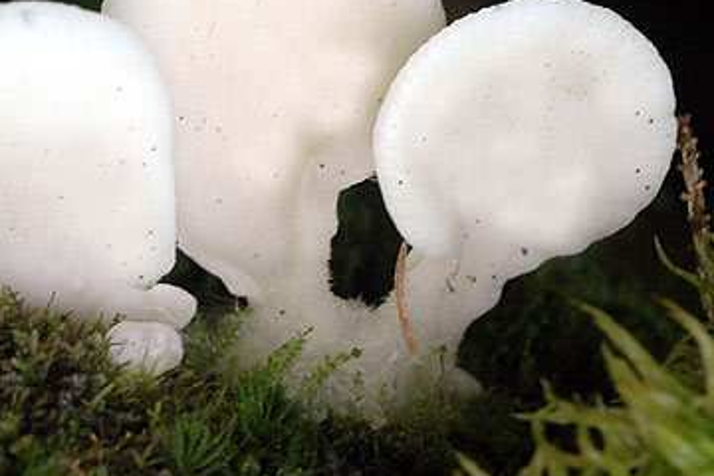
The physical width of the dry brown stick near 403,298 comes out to 0.1 cm.
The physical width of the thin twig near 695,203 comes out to 0.2 cm.
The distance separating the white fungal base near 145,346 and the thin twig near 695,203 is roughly 5.4 cm.
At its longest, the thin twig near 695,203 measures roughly 2.0 cm.
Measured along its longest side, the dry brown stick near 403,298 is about 1.1 cm.
